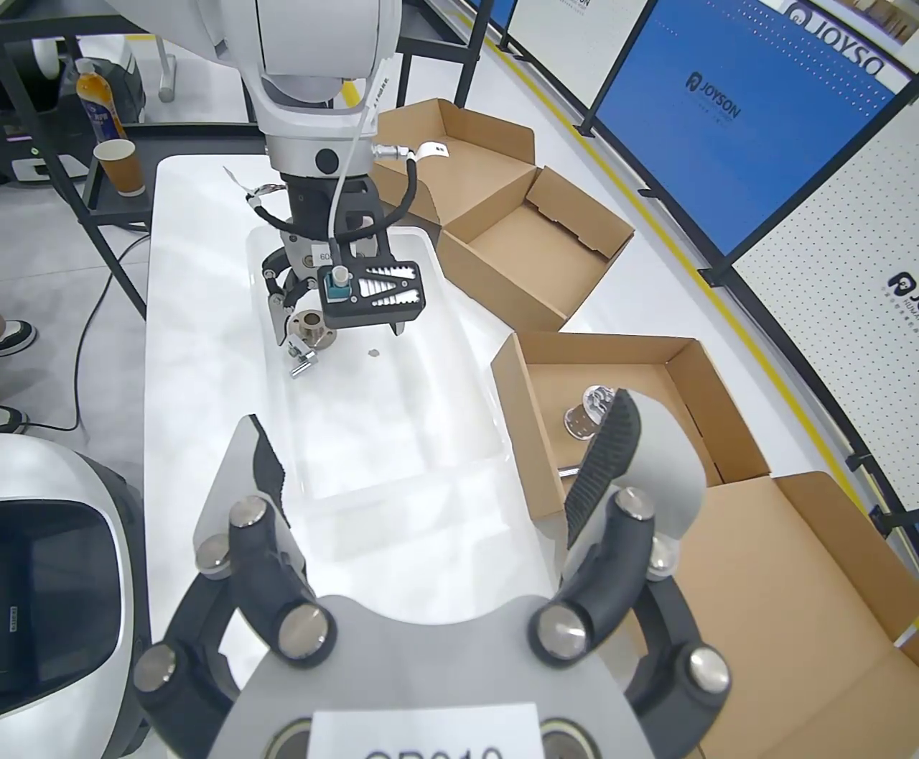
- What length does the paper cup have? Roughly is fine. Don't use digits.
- Twelve centimetres.
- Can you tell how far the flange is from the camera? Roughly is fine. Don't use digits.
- Forty-one centimetres.
